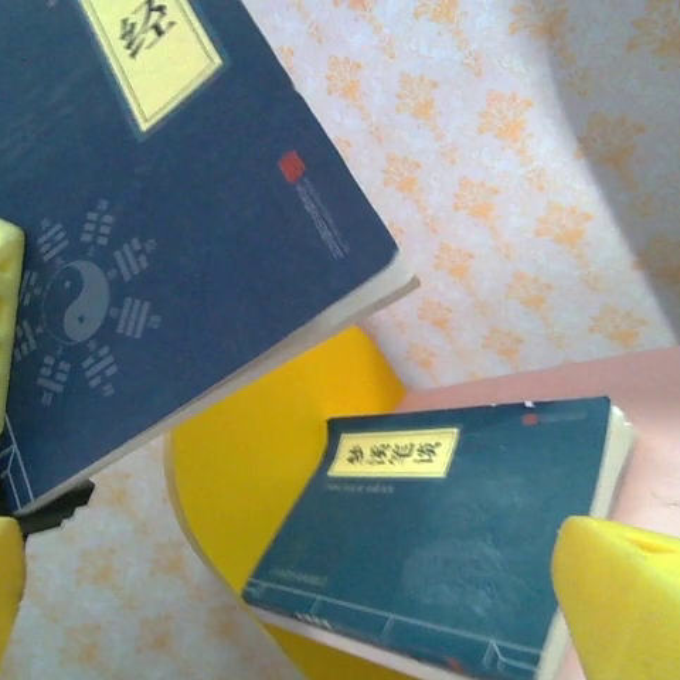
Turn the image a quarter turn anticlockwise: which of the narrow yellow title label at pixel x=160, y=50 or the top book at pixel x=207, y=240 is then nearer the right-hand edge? The top book
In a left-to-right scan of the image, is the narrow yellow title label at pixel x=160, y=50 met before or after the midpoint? Before
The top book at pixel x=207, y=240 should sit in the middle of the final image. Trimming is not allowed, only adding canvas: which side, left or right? Left
